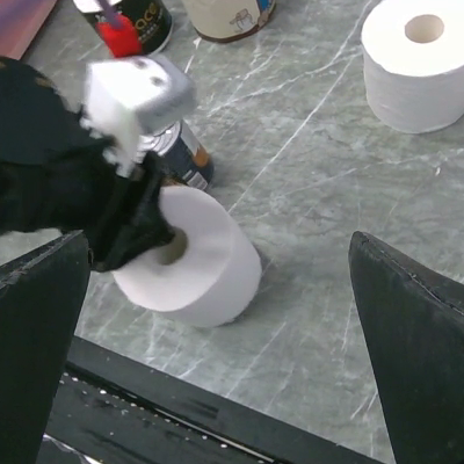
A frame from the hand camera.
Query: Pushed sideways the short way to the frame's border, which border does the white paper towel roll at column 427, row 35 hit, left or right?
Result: right
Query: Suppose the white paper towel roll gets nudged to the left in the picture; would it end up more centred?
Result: yes
